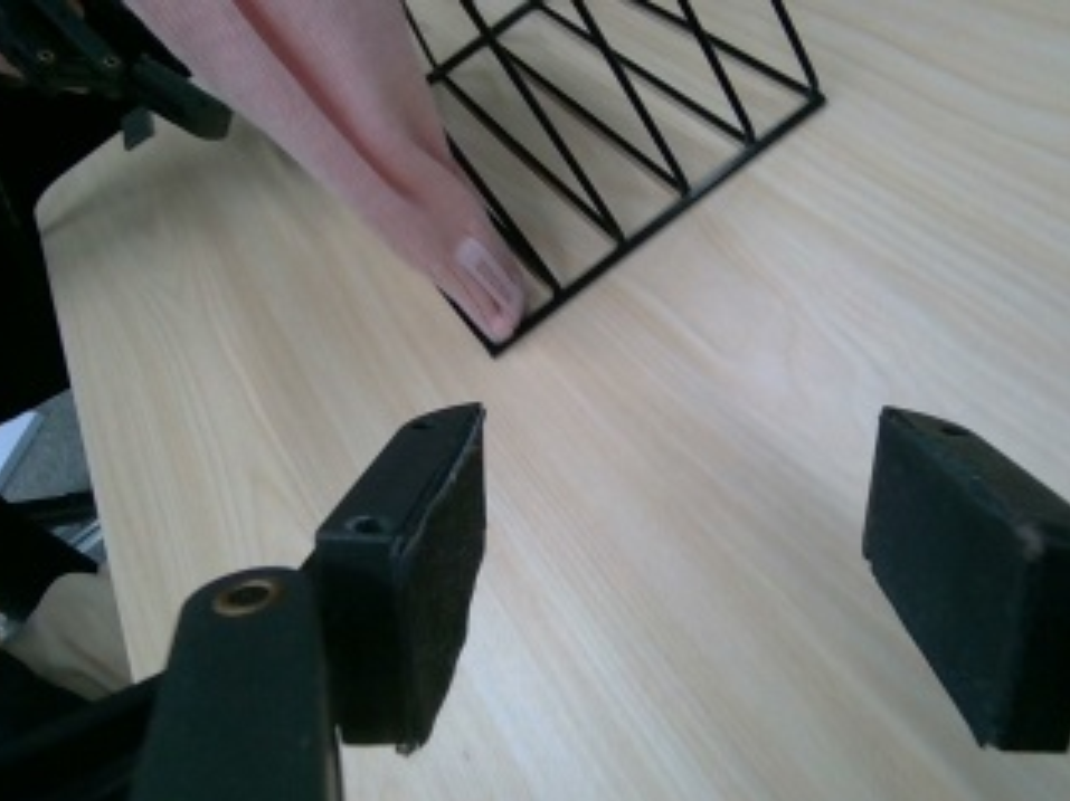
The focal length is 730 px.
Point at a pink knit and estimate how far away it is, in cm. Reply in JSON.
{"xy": [306, 65], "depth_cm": 19.4}
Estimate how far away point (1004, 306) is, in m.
0.21
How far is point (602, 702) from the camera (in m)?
0.20
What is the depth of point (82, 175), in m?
0.47
